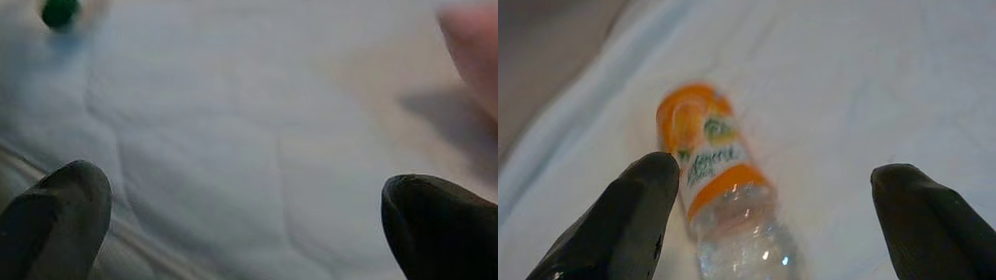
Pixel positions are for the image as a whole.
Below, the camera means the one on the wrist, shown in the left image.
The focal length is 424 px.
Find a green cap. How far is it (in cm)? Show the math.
Pixel: (60, 6)
Edge pixels: (45, 0), (73, 19)
Size in pixels = √((73 − 45)² + (19 − 0)²) = 34 px
Physical size ≈ 2.8 cm
Distance from the camera = focal length × physical size / size in pixels = 424 × 2.8 / 34 = 34.9 cm
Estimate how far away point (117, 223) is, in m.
0.363
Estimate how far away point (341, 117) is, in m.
0.332
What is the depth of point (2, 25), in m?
0.402
